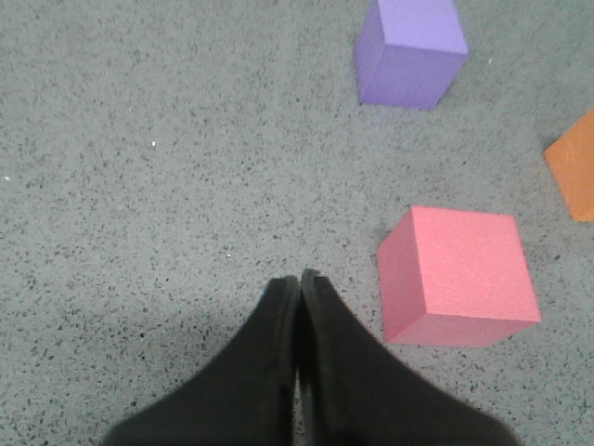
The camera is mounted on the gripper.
To put the orange cube at column 570, row 157 where the purple cube at column 411, row 50 is, should it go right or left in the photo?
Answer:
left
Is the pink-red cube at column 457, row 288 less than 200 millimeters in width? Write 1 for yes and 0 for no.
Answer:
1
Given the pink-red cube at column 457, row 288, is the purple cube at column 411, row 50 down or up from it in the picture?
Answer:
up
Which horizontal direction does the pink-red cube at column 457, row 288 take toward the orange cube at column 570, row 157 in this image, right or left?
Answer:
right
If the orange cube at column 570, row 157 is the reference, is the pink-red cube at column 457, row 288 closer to the camera or farther away?
Answer:
closer
In the displayed image, does the pink-red cube at column 457, row 288 lie down or up relative to the orange cube at column 570, row 157?
Answer:
down
